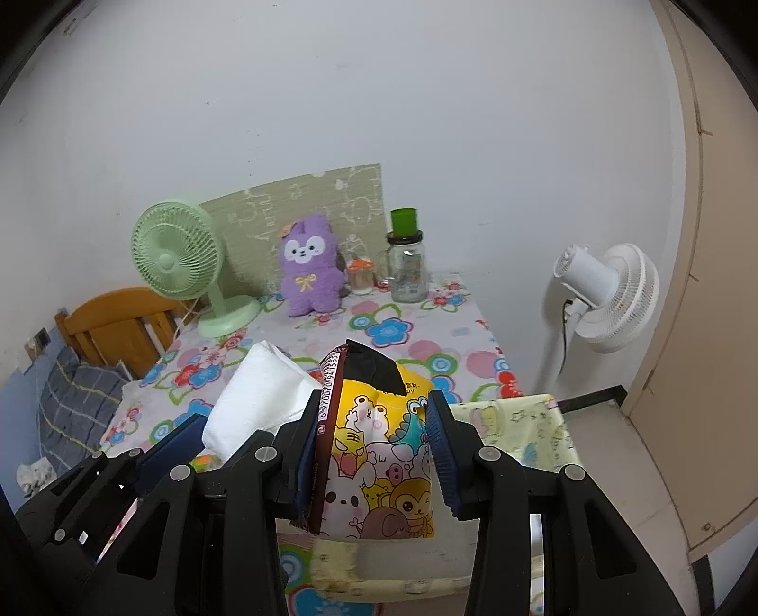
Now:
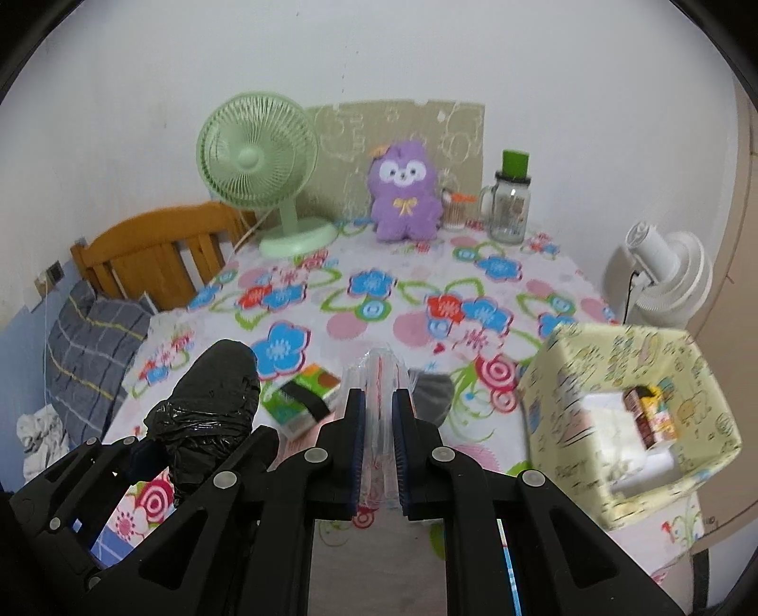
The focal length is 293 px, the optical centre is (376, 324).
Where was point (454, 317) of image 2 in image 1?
hidden
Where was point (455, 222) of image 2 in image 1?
[361, 287]
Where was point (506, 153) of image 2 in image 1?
[393, 213]
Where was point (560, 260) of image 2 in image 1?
[463, 310]
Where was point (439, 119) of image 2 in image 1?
[338, 187]
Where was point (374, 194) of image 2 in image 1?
[283, 271]
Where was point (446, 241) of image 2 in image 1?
[346, 310]
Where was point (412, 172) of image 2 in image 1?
[311, 248]
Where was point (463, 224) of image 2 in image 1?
[370, 288]
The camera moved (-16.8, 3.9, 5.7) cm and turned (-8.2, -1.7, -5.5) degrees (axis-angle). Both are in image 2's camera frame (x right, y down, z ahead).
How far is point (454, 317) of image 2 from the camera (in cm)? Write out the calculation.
In image 1: hidden, so can't triangulate
Depth by eye: about 36.6 cm
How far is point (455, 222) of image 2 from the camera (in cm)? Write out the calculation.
In image 1: (361, 287)
Lens distortion: too large to triangulate
Depth by eye: about 57.4 cm
